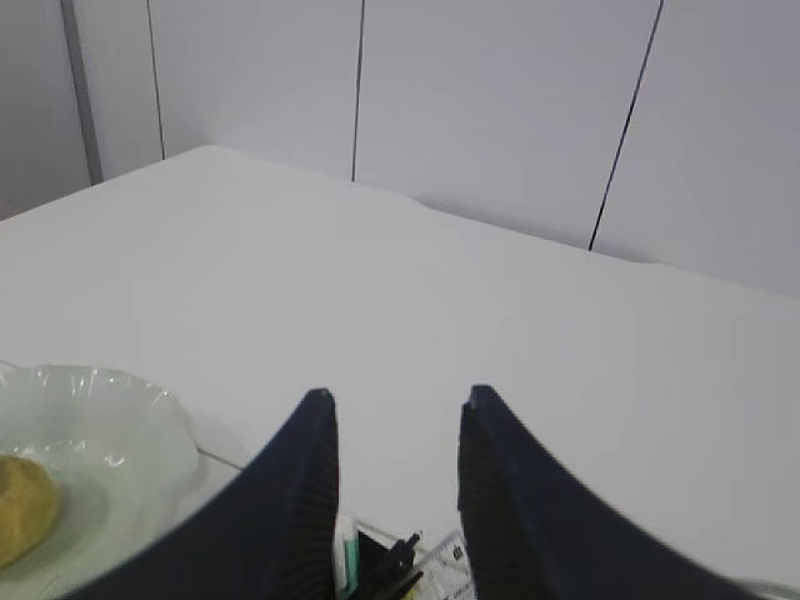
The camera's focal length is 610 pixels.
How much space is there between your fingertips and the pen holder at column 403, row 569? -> 0.231m
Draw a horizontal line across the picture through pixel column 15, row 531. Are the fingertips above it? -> yes
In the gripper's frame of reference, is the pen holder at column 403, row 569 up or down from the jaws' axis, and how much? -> 0.194m down
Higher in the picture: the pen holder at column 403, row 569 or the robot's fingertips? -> the robot's fingertips
